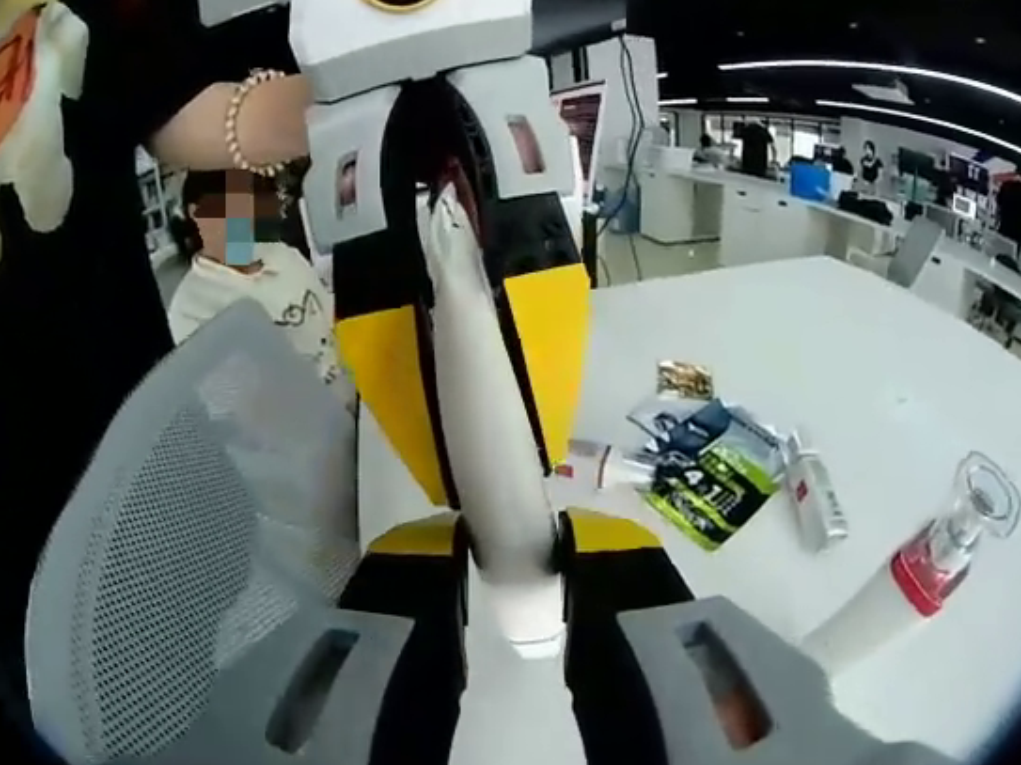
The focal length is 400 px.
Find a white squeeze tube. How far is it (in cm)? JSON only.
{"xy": [480, 452], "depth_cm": 8.5}
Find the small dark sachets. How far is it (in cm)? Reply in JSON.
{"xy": [706, 474], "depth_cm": 28.8}
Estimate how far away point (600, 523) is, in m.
0.095
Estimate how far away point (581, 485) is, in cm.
30.1
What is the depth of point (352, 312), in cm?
9.2
